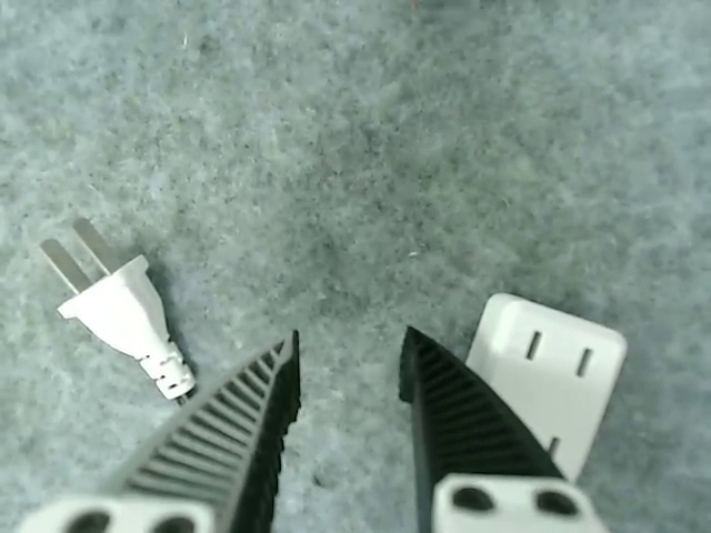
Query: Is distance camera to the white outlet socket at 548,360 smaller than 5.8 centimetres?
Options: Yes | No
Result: No
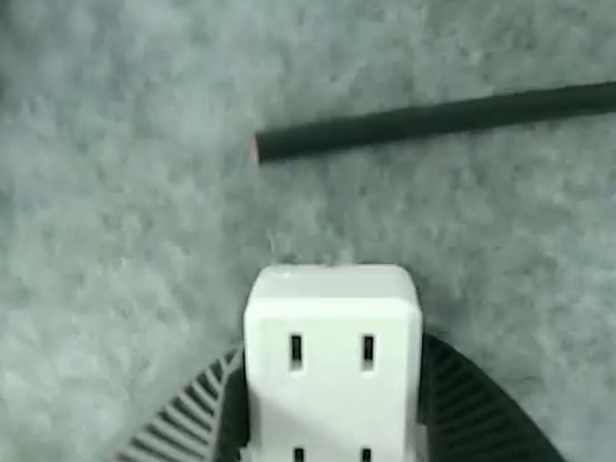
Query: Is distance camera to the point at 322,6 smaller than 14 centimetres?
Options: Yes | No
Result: Yes
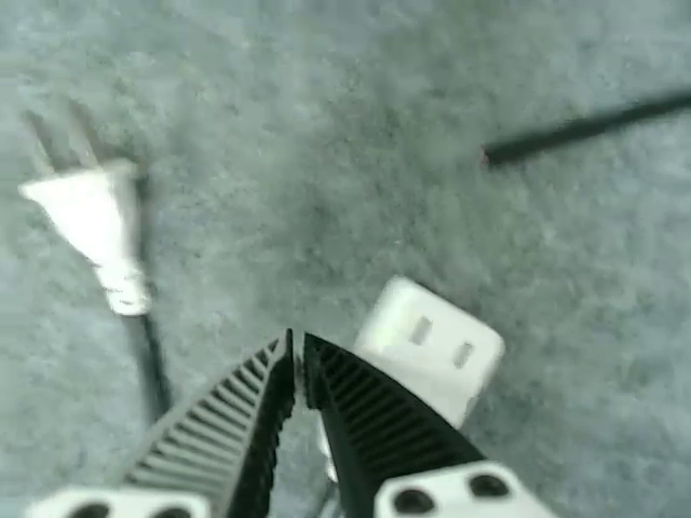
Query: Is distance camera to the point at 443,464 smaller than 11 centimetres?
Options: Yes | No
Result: Yes
